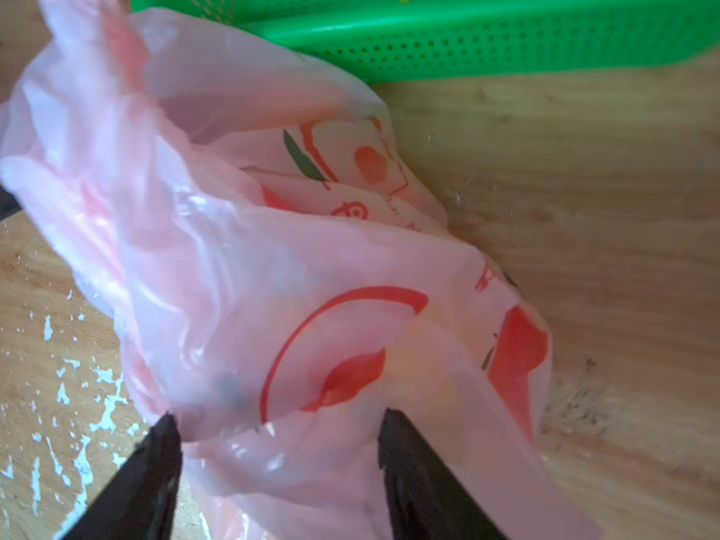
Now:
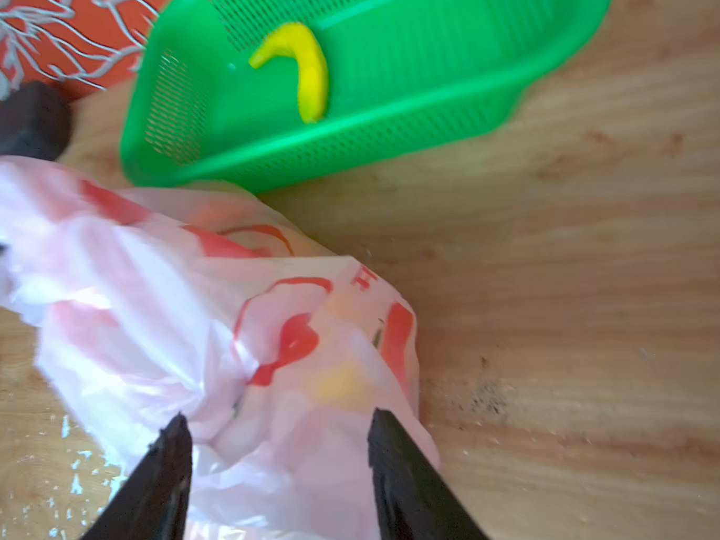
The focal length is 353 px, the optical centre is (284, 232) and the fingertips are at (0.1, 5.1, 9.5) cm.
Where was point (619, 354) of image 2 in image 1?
out of view
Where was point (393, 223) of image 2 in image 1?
[498, 166]
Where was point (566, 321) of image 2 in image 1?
[711, 338]
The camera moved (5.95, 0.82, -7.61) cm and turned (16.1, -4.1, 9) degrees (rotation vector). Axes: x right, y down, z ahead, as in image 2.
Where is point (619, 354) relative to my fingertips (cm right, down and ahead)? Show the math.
Match in image 1: out of view, so can't triangulate
Depth: about 20.7 cm
Right of the camera: about 19.8 cm
Down from the camera: about 6.7 cm
From the fingertips = (right, down, depth) - fingertips = (19.8, 6.7, 20.7) - (0.1, 5.1, 9.5) = (19.7, 1.6, 11.2) cm
Between the fingers? no
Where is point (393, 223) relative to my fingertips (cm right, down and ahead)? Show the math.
Match in image 1: (498, 166)
Lens distortion: small
With the camera's turn undone = (498, 166) rotated by (-16.1, 4.1, -9) degrees = (522, 230)
Parallax in x = 522 - 393 = 129 px
Pixels from centre = 522 - 284 = 238 px
Depth = (focal length * move right - pixels from centre * move ahead) / parallax = (353 * 5.95 - 238 * (-7.61)) / 129 = (2100.35 - (-1811.18)) / 129 = 3911.53 / 129 = 30.3 cm
Right of the camera = (x - centre x) * depth / focal length = (393 - 284) * 30.3 / 353 = 9.4 cm
Down from the camera = (y - centre y) * depth / focal length = (223 - 232) * 30.3 / 353 = -0.8 cm
From the fingertips = (right, down, depth) - fingertips = (9.4, -0.8, 30.3) - (0.1, 5.1, 9.5) = (9.3, -5.9, 20.8) cm
Between the fingers? no
